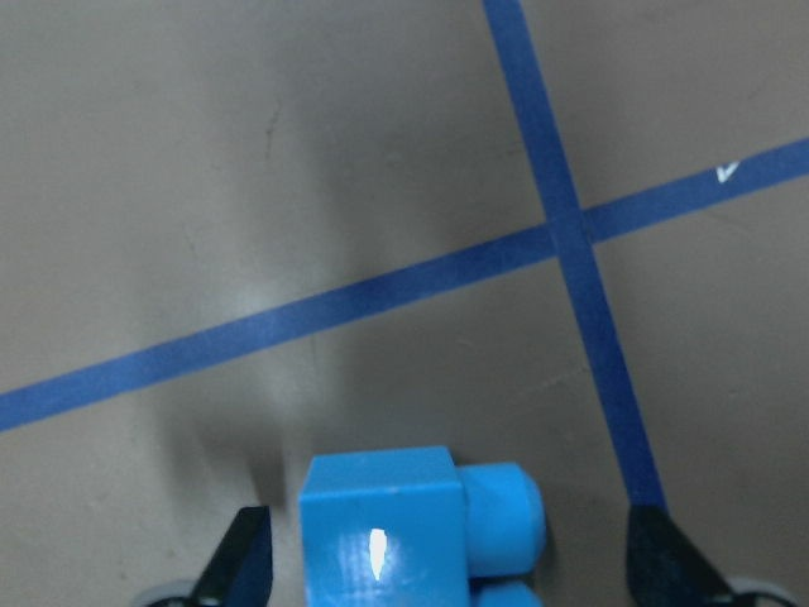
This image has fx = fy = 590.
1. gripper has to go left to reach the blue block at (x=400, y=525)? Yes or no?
yes
